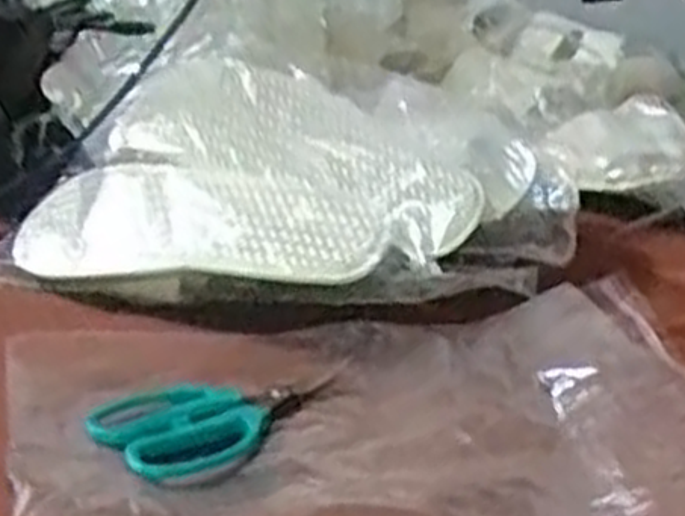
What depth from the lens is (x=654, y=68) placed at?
3.687ft

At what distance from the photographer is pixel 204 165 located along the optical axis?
0.80m

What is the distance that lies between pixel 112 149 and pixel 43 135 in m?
0.07

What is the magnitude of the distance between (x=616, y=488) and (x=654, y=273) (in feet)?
1.10

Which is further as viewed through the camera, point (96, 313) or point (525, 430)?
point (96, 313)

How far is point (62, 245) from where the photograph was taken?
80.0cm

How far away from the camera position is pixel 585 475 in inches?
22.55

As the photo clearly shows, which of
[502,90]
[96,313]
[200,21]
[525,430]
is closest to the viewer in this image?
[525,430]

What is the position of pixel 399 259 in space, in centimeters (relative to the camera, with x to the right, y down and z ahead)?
(3.4, 0.1, 71.1)

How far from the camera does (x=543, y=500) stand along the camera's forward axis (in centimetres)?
55.8

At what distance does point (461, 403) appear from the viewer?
646 millimetres

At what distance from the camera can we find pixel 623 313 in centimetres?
72.4

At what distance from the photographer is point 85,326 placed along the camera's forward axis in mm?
725

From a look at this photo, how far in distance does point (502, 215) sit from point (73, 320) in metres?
0.30

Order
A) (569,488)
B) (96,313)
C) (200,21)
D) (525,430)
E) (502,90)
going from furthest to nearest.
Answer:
1. (502,90)
2. (200,21)
3. (96,313)
4. (525,430)
5. (569,488)

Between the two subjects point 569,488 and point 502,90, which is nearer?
point 569,488

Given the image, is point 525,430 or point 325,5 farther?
point 325,5

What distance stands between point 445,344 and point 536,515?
192 mm

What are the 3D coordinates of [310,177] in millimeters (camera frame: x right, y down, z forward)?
(-20, -52, 781)

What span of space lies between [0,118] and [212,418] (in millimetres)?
392

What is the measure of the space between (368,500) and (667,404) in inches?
7.57

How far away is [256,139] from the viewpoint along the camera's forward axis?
80.7 centimetres

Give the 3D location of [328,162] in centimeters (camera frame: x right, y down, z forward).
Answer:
(-0.9, -6.2, 79.2)
